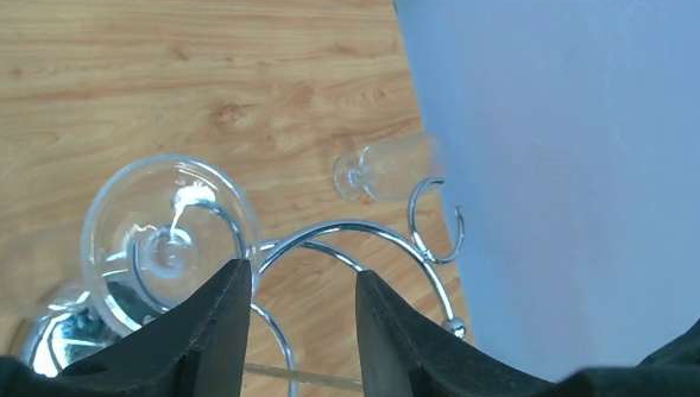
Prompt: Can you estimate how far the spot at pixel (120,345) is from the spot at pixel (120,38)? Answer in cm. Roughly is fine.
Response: about 41 cm

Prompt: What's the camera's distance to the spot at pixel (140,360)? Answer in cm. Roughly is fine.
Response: about 7 cm

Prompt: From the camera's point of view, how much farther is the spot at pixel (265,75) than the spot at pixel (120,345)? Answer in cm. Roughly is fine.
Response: about 47 cm

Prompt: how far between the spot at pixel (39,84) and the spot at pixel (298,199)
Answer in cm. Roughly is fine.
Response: about 28 cm

